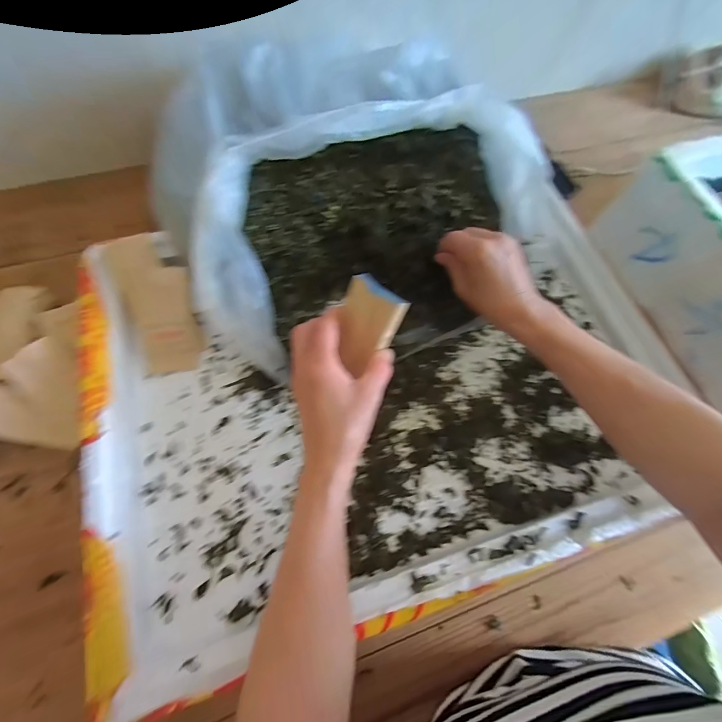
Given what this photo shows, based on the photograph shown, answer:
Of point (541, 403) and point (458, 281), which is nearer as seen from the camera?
point (458, 281)

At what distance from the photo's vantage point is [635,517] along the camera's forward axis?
1.050 feet

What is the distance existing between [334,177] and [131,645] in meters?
0.493

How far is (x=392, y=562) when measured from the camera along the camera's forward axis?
1.056 feet

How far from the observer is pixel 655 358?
38.7 cm

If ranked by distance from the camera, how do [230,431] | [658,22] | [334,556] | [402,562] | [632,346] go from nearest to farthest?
[334,556]
[402,562]
[230,431]
[632,346]
[658,22]

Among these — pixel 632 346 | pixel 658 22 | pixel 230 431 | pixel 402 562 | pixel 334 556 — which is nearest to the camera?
pixel 334 556

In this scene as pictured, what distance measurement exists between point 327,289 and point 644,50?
0.644 m

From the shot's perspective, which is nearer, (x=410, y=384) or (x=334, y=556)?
(x=334, y=556)

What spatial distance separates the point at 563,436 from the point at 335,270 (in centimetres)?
31.2

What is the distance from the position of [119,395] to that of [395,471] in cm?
28.9

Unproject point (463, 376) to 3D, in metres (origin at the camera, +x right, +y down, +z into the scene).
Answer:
(0.118, 0.017, 0.398)

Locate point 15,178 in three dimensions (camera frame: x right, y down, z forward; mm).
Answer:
(-525, -277, 526)

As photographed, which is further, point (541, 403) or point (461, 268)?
point (541, 403)

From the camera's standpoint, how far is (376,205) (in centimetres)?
38.8

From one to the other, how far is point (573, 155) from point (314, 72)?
2.001 feet

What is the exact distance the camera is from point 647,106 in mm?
581

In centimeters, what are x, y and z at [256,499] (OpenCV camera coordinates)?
(-10.2, 13.4, 33.5)

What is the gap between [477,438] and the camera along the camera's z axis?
0.370 m

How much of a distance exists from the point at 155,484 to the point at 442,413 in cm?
29.8

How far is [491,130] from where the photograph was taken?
0.367m

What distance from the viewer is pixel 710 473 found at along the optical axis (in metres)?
0.238

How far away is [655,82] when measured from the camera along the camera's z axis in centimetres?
55.6
